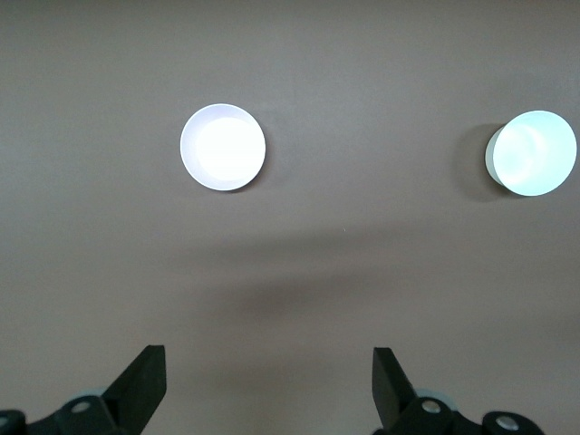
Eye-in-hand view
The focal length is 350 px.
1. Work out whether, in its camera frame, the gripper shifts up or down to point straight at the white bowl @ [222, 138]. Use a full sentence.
Per the wrist feed, pointing the jaws at the white bowl @ [222, 138] needs a move up.
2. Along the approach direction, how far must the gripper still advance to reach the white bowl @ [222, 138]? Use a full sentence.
Ignoring sideways offset, the white bowl @ [222, 138] is ahead of the fingertips along the gripper's pointing direction by 38.3 cm.
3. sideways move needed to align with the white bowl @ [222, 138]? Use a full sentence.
Measured left/right from the fingertips, the white bowl @ [222, 138] sits 9.7 cm left.
